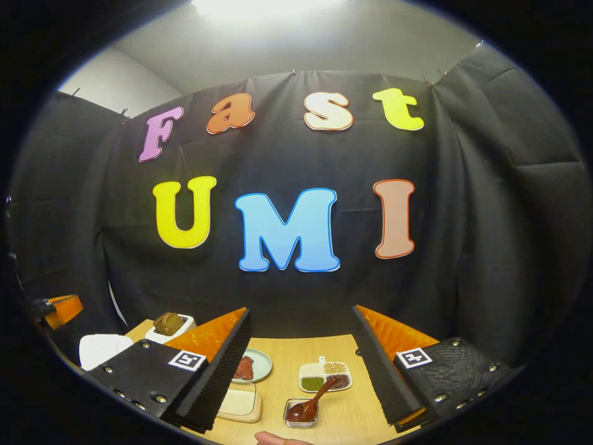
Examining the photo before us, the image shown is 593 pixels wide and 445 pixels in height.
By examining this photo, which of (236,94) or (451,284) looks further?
(236,94)

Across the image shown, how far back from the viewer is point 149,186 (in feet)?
2.16

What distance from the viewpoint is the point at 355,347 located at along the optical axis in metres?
0.55

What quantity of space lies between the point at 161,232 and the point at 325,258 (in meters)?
0.63

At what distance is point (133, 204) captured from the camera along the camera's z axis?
0.65 m

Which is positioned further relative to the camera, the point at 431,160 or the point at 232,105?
the point at 232,105

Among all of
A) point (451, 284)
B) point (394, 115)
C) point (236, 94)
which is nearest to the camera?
point (451, 284)

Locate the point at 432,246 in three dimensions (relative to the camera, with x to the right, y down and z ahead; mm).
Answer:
(491, 98, 589)

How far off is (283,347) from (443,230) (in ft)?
2.50

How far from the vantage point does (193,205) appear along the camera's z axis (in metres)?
0.65

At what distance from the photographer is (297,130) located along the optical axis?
64.6 cm

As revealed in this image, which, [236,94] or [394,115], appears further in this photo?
[236,94]

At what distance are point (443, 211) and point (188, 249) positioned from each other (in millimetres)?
957

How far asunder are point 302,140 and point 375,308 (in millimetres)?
736

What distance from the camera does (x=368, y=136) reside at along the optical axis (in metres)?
0.62

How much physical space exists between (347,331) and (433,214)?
0.59m

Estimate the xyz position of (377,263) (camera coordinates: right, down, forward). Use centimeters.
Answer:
(27.2, 15.5, 60.9)

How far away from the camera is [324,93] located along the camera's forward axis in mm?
655

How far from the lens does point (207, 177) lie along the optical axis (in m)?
0.66

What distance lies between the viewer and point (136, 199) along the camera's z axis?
0.65 m

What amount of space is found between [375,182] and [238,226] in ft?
1.61

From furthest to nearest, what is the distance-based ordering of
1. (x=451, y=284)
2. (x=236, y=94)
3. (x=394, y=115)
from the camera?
(x=236, y=94), (x=394, y=115), (x=451, y=284)

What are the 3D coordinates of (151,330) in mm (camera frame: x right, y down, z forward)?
(-460, 382, 399)
